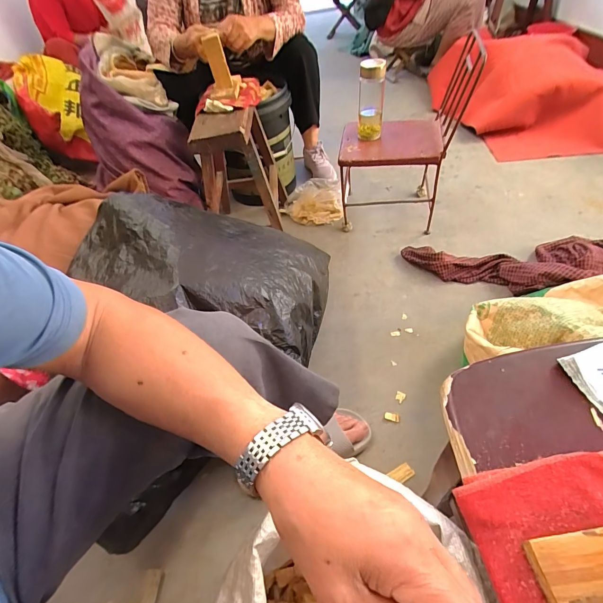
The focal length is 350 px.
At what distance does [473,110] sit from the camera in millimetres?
1559

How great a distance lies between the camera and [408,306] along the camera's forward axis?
0.977 meters

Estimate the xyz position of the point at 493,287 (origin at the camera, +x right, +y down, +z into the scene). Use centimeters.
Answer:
(54.2, -3.9, 98.1)

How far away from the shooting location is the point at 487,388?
13.10 inches

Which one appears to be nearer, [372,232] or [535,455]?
[535,455]

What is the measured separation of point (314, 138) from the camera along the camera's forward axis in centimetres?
145.8

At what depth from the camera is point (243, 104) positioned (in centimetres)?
94.0

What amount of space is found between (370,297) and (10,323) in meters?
0.880

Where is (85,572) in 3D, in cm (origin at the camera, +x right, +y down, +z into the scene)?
(-39.1, 49.0, 62.8)

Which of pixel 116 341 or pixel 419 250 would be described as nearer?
pixel 116 341

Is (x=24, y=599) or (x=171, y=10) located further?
(x=171, y=10)

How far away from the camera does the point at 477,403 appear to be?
1.062ft

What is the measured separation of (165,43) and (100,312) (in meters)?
1.138

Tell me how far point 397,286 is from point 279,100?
72.6cm

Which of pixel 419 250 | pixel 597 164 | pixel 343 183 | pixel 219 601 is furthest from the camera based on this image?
pixel 597 164

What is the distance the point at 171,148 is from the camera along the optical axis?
117.5 centimetres

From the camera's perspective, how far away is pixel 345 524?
184mm

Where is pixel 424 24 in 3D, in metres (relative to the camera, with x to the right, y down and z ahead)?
(0.727, -1.641, 2.058)

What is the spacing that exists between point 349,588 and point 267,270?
23.75 inches

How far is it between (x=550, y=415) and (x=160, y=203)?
78.0cm

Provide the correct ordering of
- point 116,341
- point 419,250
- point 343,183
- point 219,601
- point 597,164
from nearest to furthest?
1. point 116,341
2. point 219,601
3. point 419,250
4. point 343,183
5. point 597,164

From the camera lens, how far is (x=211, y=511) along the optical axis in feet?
2.229

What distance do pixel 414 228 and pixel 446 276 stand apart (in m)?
0.231
